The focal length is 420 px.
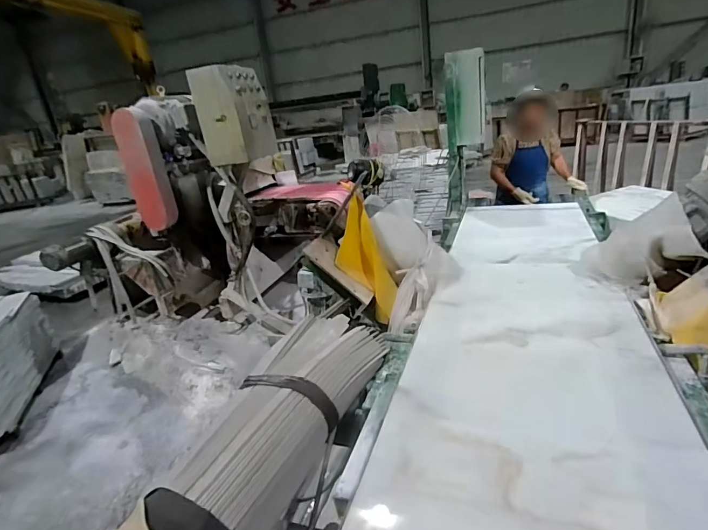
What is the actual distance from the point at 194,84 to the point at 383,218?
1.559 m

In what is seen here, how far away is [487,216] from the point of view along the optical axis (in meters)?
2.217

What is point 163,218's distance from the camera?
261.9 centimetres

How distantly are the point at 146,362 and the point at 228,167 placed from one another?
1.303 meters

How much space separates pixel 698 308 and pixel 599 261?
32.4 centimetres

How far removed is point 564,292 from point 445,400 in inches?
27.00

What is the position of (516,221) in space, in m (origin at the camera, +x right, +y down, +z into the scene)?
(0.809, -0.217, 2.067)

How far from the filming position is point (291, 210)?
291.6cm

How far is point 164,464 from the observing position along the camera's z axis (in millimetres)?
1954

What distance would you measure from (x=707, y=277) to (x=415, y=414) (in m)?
0.940

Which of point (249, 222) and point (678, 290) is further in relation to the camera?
point (249, 222)

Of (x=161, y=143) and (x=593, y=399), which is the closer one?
(x=593, y=399)

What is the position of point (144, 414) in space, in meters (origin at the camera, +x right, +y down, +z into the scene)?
(-1.086, 0.775, 2.231)

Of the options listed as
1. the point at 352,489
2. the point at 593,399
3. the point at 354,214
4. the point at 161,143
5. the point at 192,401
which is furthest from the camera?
the point at 161,143

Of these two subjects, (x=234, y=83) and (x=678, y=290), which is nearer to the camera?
(x=678, y=290)

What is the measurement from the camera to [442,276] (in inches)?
61.21

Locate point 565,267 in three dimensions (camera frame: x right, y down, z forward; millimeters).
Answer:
(781, 10, 1532)

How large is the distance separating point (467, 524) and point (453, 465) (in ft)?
0.462

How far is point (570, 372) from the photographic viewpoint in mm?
966

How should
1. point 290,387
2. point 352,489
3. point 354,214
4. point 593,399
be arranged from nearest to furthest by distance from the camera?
point 352,489 → point 593,399 → point 290,387 → point 354,214

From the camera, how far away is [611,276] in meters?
1.379

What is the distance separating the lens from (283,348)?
131.9 cm

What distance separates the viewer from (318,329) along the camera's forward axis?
1369mm
